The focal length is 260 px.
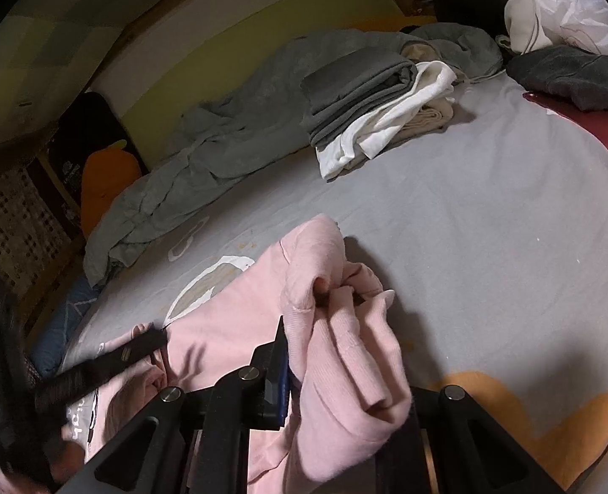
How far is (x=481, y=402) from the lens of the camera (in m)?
0.076

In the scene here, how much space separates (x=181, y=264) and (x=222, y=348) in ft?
0.912

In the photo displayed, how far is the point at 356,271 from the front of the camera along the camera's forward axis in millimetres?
120

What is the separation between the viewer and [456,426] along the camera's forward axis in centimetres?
5.0

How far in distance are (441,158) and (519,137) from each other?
87 mm

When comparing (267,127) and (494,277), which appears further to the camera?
(267,127)

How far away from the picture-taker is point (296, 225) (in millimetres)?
274

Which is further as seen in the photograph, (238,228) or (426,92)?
(238,228)

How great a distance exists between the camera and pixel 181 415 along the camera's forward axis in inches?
2.39

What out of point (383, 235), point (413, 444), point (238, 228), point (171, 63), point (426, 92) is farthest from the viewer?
point (171, 63)

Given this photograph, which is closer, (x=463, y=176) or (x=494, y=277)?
(x=494, y=277)

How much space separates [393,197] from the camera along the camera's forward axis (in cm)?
21.4

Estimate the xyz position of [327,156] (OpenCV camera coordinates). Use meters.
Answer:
(0.029, -0.113, 0.311)

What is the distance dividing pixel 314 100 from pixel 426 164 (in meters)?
0.174

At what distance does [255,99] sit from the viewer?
76.9 cm

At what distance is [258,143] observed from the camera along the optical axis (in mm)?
553

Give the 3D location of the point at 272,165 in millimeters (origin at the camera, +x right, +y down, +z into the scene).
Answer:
(-71, -180, 556)

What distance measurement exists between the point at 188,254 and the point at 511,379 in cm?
44.5

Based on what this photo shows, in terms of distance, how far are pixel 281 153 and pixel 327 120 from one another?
269 mm

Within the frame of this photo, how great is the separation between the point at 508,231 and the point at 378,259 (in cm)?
9.1

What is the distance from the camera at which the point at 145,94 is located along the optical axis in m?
0.876

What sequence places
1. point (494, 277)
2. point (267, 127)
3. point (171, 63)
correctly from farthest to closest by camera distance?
point (171, 63) > point (267, 127) > point (494, 277)

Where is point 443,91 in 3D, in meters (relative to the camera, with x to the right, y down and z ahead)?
(0.150, -0.171, 0.215)
